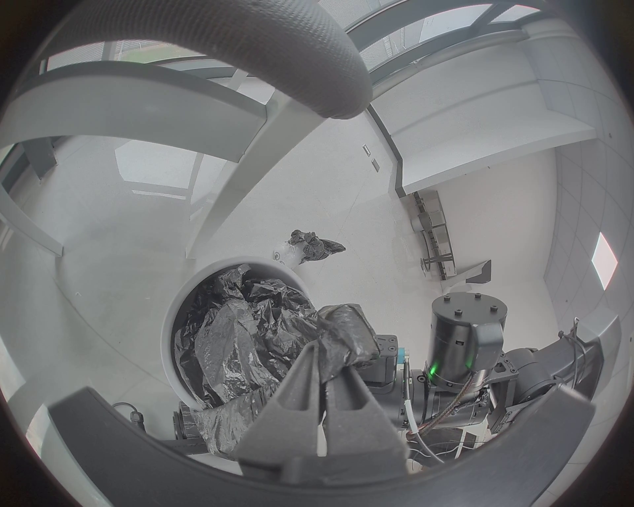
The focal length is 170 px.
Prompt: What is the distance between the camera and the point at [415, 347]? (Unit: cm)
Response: 137.5 cm

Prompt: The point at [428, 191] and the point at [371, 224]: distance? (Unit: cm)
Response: 219.3 cm

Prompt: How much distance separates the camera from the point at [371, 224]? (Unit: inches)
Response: 43.2 in

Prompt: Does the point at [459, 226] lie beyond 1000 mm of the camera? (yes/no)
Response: Yes

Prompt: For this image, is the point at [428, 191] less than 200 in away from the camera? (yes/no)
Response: Yes

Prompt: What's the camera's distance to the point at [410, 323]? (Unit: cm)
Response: 134.2 cm

